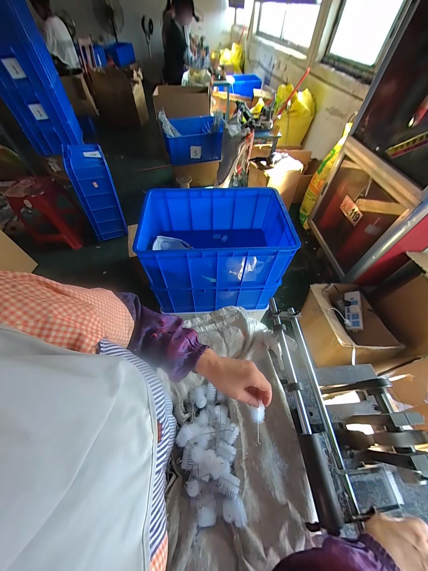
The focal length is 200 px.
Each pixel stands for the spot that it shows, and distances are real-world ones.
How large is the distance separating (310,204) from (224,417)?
2023mm

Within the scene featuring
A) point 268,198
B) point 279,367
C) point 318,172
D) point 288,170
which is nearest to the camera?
point 279,367

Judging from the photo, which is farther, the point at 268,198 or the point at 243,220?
the point at 243,220

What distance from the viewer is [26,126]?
1.840 meters

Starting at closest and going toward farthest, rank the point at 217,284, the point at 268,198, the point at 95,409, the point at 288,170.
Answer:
the point at 95,409
the point at 217,284
the point at 268,198
the point at 288,170

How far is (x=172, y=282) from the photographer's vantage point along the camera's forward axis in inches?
34.03

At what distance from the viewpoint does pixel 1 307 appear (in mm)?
185

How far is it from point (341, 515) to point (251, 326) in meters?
0.412

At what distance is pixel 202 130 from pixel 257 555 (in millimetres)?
2589

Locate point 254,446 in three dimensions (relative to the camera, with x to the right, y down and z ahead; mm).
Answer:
(94, 377, 460)

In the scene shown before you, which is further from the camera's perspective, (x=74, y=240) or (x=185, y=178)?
(x=185, y=178)

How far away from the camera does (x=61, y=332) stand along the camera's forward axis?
209mm

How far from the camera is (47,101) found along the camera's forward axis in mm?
1706

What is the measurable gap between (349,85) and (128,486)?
281.6 centimetres

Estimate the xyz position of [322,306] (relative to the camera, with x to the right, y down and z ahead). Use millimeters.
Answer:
(633, 121, 1145)

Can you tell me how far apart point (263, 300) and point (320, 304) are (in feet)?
1.137

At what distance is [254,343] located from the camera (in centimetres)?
60.2

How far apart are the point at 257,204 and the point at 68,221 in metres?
1.696

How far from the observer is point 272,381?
1.694 ft

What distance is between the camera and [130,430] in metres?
0.199

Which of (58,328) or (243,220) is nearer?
(58,328)

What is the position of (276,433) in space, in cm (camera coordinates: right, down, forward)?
(15.0, 35.3, 46.8)

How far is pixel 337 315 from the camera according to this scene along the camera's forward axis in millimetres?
1155
